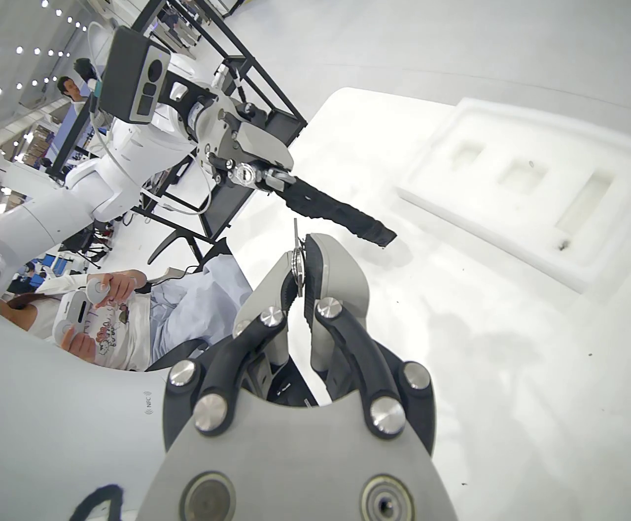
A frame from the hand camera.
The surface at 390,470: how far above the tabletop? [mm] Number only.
357
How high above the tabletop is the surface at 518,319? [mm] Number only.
0
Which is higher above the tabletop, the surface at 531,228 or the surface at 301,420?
surface at 301,420
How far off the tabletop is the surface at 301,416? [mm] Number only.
364
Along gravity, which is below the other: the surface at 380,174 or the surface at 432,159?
surface at 380,174
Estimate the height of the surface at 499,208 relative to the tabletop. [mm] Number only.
31
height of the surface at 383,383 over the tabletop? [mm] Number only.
350
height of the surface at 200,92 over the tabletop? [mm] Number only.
348
